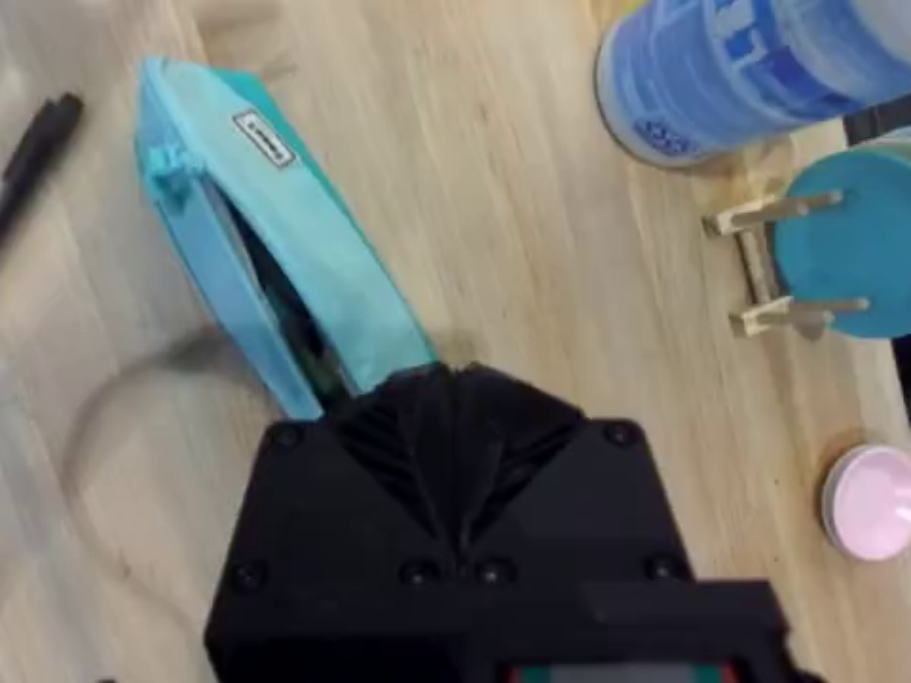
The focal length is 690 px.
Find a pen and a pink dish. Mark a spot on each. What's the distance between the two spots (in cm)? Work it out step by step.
Pen: pixel (50, 131), depth ≈ 34.7 cm
Pink dish: pixel (872, 503), depth ≈ 48.3 cm
Difference across the image ≈ 54.2 cm
Depth difference = 48.3 - 34.7 = 13.6 cm
Distance = sqrt(difference across the image^2 + depth difference^2) = sqrt(54.2^2 + 13.6^2) = 55.9 cm
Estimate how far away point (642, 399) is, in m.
0.451
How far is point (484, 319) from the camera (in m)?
0.421
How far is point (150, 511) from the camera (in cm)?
37.3
